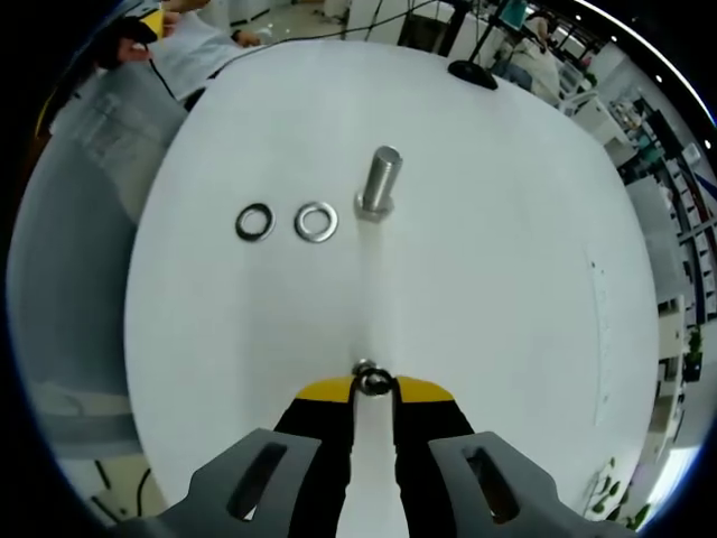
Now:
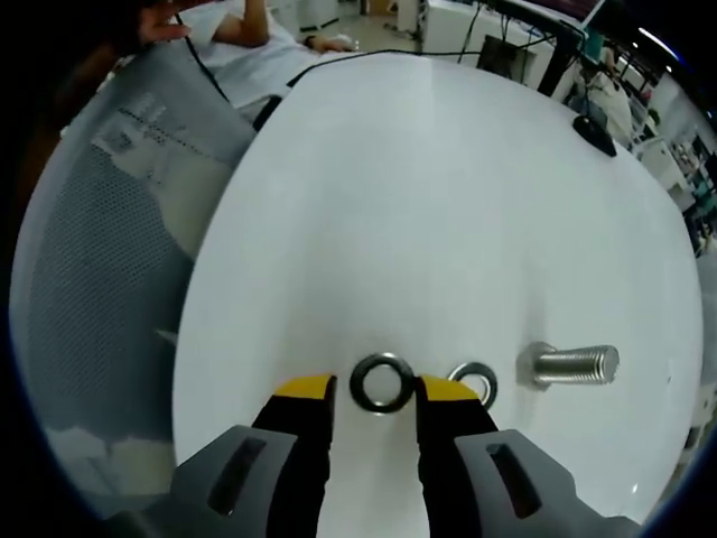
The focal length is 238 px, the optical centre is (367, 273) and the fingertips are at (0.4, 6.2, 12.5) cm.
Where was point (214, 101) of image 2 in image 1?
[162, 96]
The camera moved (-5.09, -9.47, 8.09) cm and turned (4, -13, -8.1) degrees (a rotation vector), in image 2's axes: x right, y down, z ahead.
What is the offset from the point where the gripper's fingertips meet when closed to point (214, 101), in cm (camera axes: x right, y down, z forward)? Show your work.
Same point in image 1: (162, 96)
Lens distortion: too large to triangulate
Depth ≈ 14.1 cm
Right of the camera ≈ -14.1 cm
Down from the camera ≈ -15.9 cm
Offset = (right, down, depth) - fingertips = (-14.1, -15.9, 14.1) - (0.4, 6.2, 12.5) = (-14.5, -22.1, 1.6) cm
Would closing now pinch that exact spot? no
